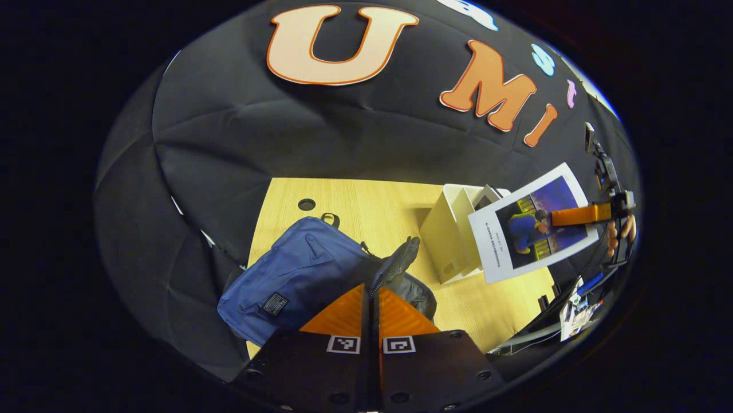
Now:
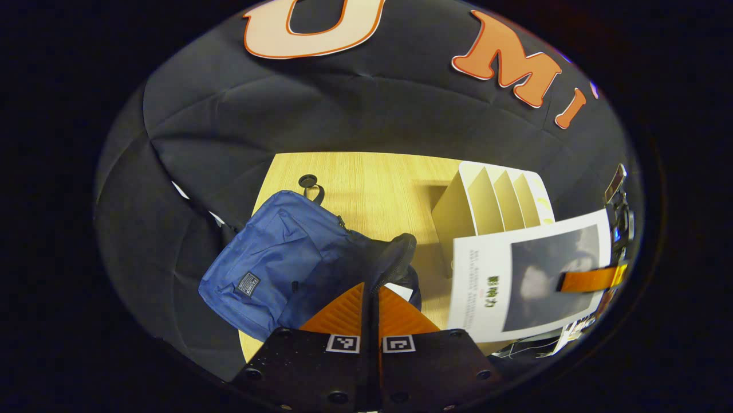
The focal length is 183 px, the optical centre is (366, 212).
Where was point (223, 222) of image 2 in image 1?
[214, 243]
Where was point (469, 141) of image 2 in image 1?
[448, 167]
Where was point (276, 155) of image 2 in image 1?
[273, 179]
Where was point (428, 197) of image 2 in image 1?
[414, 218]
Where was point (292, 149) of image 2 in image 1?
[289, 175]
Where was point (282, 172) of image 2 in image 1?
[280, 196]
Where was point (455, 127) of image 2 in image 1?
[437, 156]
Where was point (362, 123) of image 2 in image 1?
[358, 152]
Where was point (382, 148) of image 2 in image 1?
[372, 175]
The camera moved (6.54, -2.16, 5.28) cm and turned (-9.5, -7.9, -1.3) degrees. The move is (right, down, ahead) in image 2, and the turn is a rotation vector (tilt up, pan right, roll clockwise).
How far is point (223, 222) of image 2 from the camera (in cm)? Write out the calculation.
Same point in image 1: (214, 243)
Lens distortion: too large to triangulate
Depth by eye ≈ 69.8 cm
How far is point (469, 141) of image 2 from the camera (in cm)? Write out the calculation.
Same point in image 1: (448, 167)
Lens distortion: too large to triangulate
Depth by eye ≈ 50.5 cm
